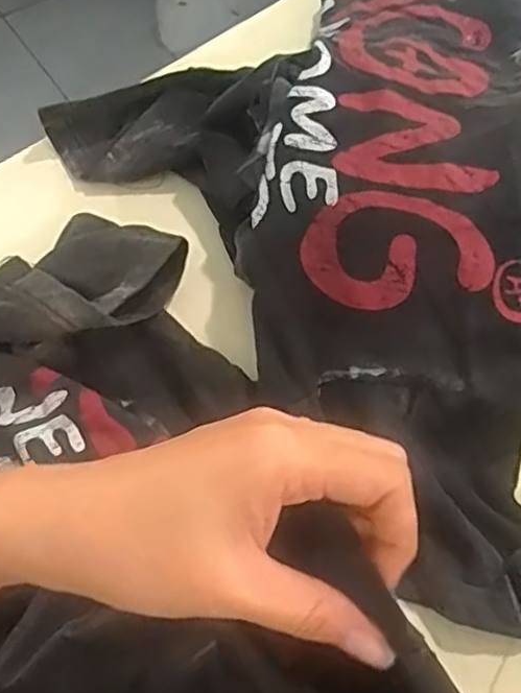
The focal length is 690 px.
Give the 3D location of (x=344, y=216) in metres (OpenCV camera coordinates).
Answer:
(0.052, -0.082, 0.430)

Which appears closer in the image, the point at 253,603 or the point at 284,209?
the point at 253,603

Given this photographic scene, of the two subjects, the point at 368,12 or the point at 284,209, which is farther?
the point at 368,12

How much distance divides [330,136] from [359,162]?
0.03 meters

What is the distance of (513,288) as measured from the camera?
16.59 inches

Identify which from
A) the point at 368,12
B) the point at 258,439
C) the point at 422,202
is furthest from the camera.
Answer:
the point at 368,12

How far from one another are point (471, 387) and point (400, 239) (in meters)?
0.10

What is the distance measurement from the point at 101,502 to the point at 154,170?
0.36 metres

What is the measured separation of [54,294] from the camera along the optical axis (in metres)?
0.45

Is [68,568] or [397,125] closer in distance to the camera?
[68,568]

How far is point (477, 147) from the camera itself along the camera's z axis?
429 mm

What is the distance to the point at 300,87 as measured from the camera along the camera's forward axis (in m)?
0.45

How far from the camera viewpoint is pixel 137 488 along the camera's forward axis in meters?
0.23

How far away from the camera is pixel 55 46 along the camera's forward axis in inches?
62.16

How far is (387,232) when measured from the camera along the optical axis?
0.42m

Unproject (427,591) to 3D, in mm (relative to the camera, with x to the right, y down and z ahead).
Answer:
(101, 147, 440)

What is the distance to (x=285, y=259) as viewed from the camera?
46.3 centimetres

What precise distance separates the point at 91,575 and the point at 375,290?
253 millimetres

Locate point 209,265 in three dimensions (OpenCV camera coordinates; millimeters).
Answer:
(-40, -63, 534)

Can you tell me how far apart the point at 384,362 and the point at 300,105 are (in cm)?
17.7

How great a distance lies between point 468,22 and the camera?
0.51m

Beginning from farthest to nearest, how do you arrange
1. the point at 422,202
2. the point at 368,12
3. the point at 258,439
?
the point at 368,12 → the point at 422,202 → the point at 258,439

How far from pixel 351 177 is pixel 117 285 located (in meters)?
0.17
